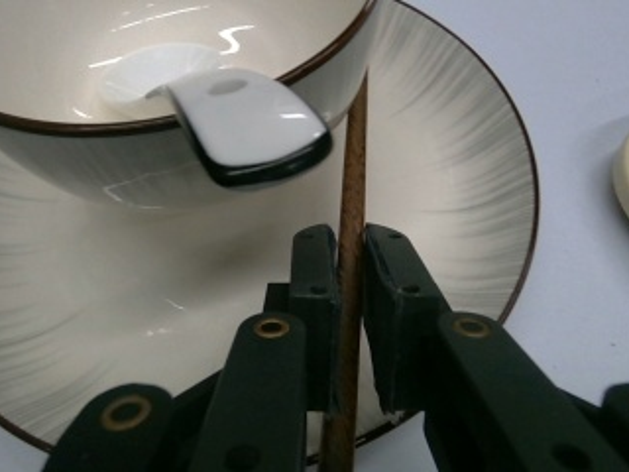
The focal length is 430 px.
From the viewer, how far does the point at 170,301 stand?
0.428 feet

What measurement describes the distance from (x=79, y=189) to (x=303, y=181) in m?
0.074

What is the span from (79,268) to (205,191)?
0.206 feet

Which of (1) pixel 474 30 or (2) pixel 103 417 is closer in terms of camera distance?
(2) pixel 103 417

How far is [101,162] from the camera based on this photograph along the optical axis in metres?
0.084

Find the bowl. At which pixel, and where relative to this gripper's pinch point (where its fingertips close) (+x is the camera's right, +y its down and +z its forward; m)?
[83, 168], offset (-0.054, -0.022, -0.027)

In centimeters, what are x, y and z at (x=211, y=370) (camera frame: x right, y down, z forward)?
(-2.9, 3.8, 11.9)

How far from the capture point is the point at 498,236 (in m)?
0.124

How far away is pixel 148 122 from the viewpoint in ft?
0.250

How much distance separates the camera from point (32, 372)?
4.21 inches

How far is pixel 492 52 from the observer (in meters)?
0.195

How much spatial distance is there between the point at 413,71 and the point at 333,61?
8.5 cm

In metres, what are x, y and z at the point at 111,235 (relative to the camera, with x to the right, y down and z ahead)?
(-0.068, 0.000, 0.141)

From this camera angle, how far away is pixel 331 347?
2.95 inches

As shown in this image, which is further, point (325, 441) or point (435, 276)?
point (435, 276)

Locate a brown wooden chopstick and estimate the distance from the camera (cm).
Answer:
[348,256], 9.4 cm

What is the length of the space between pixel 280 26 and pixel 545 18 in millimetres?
142

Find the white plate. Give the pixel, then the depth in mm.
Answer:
[34,295], 124 mm

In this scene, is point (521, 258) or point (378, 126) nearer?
point (521, 258)

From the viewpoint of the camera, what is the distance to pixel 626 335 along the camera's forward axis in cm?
13.3

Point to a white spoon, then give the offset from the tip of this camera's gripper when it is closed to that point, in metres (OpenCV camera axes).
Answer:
(244, 122), offset (-0.016, -0.023, -0.055)
